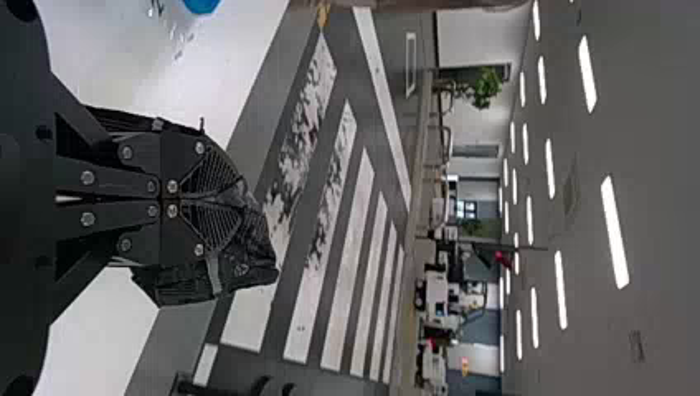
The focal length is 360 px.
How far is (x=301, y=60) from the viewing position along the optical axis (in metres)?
2.442

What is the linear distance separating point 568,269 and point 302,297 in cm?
490.1

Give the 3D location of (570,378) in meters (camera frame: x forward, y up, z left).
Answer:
(5.230, -2.689, -3.162)

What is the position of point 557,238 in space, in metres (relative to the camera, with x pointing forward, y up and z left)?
(6.381, -0.754, -3.607)

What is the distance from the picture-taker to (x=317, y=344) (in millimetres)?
2864

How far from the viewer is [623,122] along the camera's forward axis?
395.6 cm

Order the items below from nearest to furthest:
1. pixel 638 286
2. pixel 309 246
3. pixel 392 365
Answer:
pixel 309 246 → pixel 638 286 → pixel 392 365

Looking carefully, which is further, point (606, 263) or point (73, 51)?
point (606, 263)

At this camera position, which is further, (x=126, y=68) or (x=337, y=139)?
(x=337, y=139)

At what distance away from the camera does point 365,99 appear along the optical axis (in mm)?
3904

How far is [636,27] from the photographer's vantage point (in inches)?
149.73

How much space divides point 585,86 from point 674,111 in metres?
2.478

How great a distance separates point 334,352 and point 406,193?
391.1 centimetres

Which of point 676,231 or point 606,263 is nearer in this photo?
point 676,231

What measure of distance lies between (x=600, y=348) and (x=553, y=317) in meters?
2.224

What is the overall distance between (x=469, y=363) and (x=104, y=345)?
1304.7 centimetres

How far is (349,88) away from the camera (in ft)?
11.073

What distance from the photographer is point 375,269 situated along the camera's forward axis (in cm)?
454.6

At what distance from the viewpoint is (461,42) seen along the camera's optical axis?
30.748 ft

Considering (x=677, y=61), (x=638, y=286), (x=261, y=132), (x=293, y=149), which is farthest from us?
(x=638, y=286)

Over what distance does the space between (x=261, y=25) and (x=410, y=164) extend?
6600 mm

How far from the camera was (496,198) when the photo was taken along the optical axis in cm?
1109.6

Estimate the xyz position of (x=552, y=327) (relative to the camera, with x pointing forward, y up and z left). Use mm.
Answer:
(6400, -2363, -3535)
